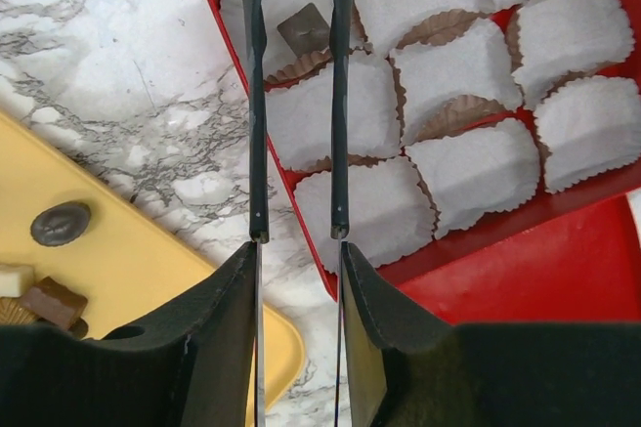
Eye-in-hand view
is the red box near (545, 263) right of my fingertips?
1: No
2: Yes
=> 2
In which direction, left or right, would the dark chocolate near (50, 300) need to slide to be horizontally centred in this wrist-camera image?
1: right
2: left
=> 1
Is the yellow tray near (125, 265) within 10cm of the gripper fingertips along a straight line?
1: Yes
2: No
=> 2
